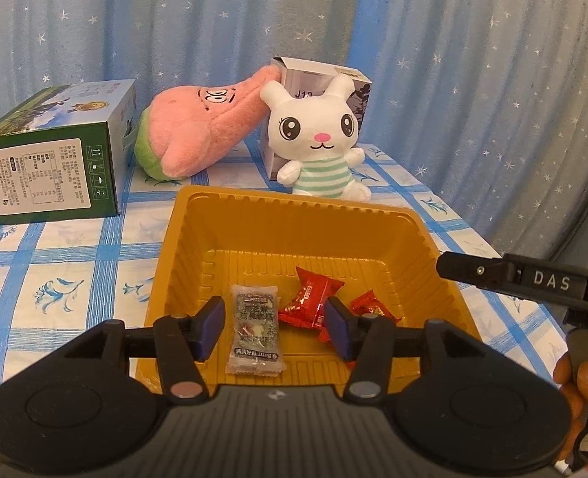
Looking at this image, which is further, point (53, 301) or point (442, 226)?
point (442, 226)

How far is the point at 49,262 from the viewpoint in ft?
0.85

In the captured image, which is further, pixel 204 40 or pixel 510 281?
pixel 204 40

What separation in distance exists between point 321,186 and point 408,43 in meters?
0.47

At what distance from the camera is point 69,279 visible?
252mm

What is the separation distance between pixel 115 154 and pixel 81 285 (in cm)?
16.0

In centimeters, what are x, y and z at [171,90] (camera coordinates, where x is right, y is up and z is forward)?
(-17.9, 21.9, 38.5)

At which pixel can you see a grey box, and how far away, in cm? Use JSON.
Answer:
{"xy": [305, 77], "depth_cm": 38.2}

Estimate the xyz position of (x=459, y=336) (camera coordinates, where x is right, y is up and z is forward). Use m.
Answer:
(0.053, -0.031, 0.082)

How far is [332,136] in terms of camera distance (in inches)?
14.29

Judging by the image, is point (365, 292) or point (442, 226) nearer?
point (365, 292)

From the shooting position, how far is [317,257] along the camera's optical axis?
1.157 ft

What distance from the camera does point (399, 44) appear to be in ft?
1.86

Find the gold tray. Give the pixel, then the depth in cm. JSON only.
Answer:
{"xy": [296, 219], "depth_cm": 32.4}

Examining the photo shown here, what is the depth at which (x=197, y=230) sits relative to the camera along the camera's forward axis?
0.30 m

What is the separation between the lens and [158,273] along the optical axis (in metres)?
0.21

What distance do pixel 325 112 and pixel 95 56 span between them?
0.54m

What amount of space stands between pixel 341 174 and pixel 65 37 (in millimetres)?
658

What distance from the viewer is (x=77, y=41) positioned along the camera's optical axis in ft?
1.39
